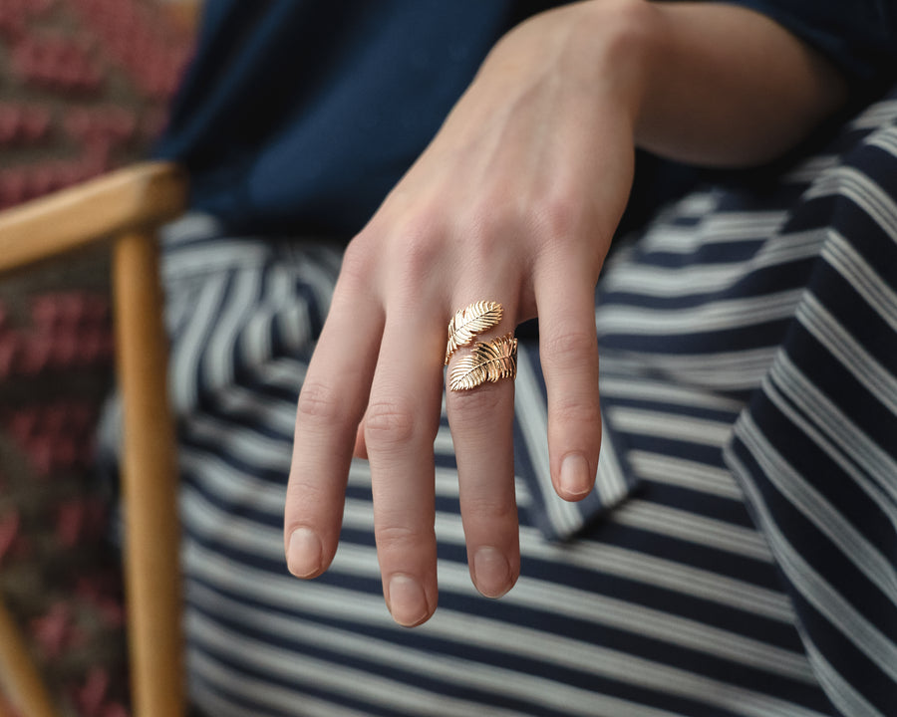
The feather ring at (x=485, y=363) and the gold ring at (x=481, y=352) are 0.3 centimetres apart.
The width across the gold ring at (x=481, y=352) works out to 1.9 centimetres.
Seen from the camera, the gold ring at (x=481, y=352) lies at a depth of 28.7 centimetres.
